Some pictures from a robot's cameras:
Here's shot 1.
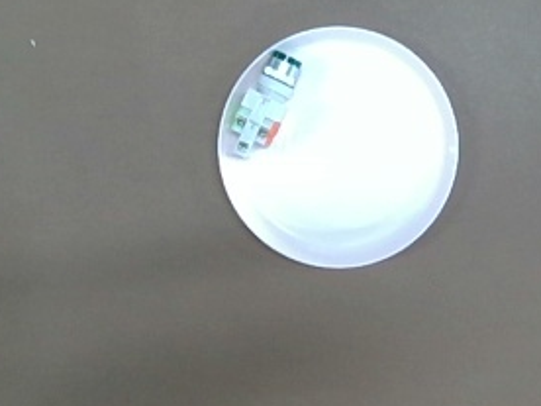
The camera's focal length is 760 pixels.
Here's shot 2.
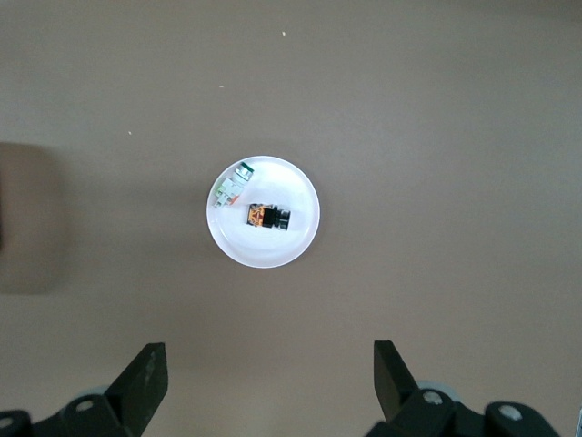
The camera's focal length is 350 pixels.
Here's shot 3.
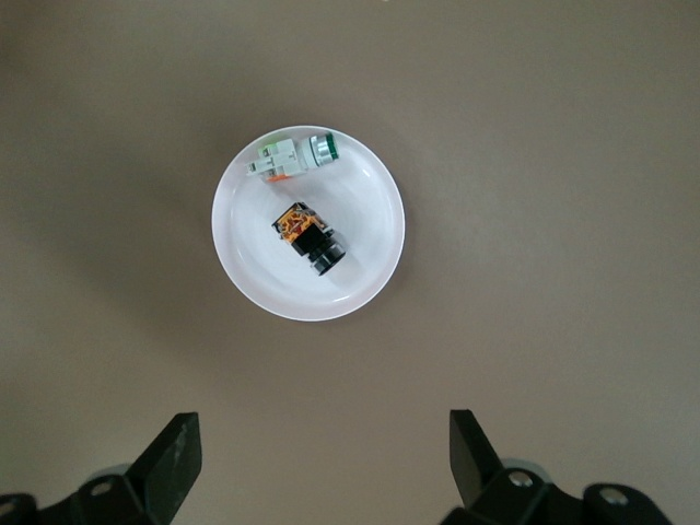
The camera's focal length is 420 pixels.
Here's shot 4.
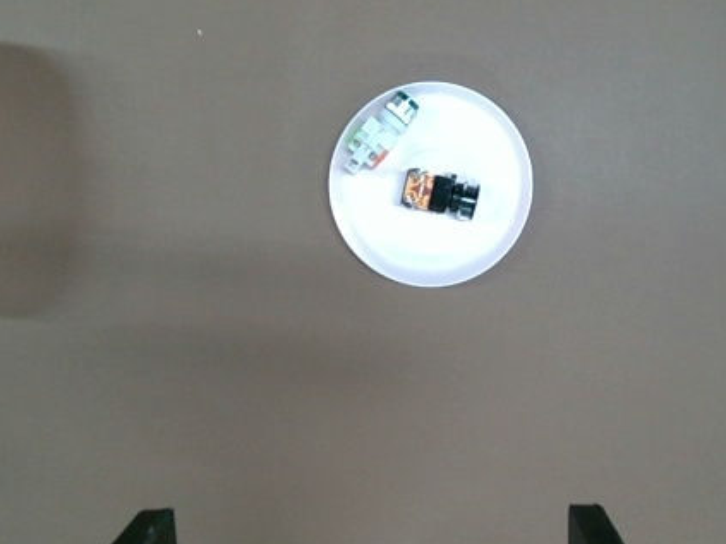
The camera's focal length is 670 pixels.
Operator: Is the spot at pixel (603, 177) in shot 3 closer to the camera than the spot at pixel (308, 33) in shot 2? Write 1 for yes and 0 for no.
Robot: 1
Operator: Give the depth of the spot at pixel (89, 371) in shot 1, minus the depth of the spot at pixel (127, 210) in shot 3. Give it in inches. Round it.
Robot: 8 in
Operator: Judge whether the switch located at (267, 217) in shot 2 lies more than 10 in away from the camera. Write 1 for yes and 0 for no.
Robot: 1
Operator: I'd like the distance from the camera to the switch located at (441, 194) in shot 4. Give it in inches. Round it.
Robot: approx. 24 in
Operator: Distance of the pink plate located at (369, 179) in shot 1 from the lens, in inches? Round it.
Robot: approx. 23 in
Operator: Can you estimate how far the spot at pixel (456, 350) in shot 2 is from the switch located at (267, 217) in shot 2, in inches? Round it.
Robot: approx. 16 in
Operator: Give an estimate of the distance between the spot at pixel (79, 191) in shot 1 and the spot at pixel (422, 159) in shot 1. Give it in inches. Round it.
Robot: approx. 11 in
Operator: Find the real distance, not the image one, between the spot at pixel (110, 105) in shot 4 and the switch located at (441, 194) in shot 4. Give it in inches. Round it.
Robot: approx. 13 in
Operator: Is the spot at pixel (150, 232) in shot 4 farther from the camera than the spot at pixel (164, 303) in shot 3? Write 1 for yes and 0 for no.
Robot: 1
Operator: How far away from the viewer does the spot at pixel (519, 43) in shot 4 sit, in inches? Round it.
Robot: approx. 23 in
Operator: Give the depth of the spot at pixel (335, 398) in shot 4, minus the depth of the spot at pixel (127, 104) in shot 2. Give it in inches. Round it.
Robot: 3 in
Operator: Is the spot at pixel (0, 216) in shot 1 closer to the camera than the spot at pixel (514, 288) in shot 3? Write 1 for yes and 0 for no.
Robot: 0
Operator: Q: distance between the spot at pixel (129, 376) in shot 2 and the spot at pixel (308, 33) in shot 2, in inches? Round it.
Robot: approx. 22 in
